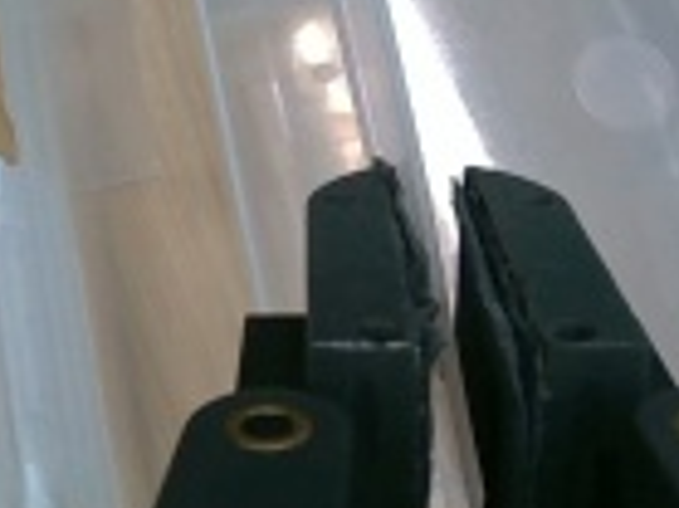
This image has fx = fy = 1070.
**Question:** Give me the range from the camera to the spot at column 173, row 407.
(a) 27 cm
(b) 44 cm
**Answer:** a

**Question:** How far away does the spot at column 661, row 212 sit from the point where this was shot?
(a) 41 cm
(b) 20 cm
**Answer:** b

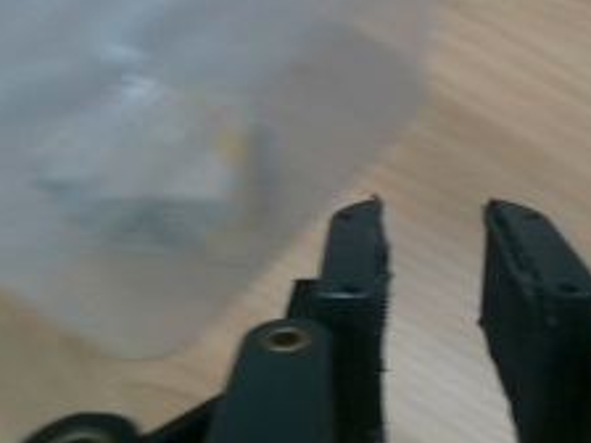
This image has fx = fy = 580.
**Question:** Give me the range from the camera to the spot at column 404, row 391.
(a) 19 cm
(b) 56 cm
(c) 27 cm
(d) 39 cm
**Answer:** a

**Question:** How far away does the spot at column 521, row 93 sit from the point where this was shot?
(a) 49 cm
(b) 24 cm
**Answer:** b

